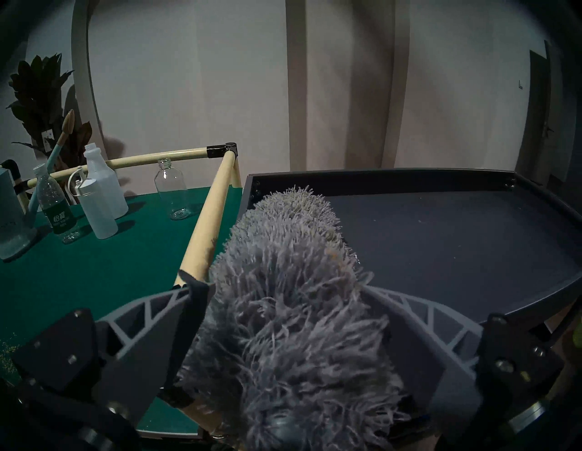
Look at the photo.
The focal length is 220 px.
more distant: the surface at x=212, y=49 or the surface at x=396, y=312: surface at x=212, y=49
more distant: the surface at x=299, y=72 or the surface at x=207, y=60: surface at x=299, y=72
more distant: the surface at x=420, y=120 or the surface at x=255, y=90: surface at x=420, y=120
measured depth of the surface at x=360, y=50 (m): 1.34
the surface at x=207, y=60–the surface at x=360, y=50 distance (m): 1.01
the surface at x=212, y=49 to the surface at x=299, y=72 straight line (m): 0.58
